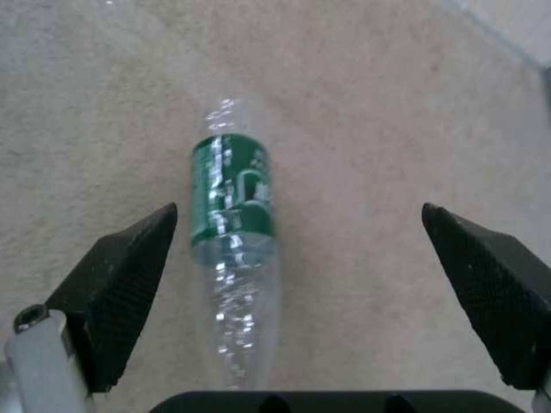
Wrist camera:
**Question:** How far off is the point at <318, 91> from whoever took this picture?
**Answer:** 316 mm or so.

**Question:** How far off is the point at <205, 34> from whoever took this picture?
**Answer:** 293 mm or so.

**Question:** How far off is the point at <464, 90> from whoever took this picture?
**Answer:** 431 mm or so.

**Question:** How far off is the point at <363, 305> from whoever took this picture?
**Answer:** 234 mm or so.

**Question:** How far off is the point at <470, 159> from whoever took this picture?
**Answer:** 369 mm or so.

**Question:** How far off is the point at <146, 203> from whoever took this picture?
**Answer:** 207 mm or so.

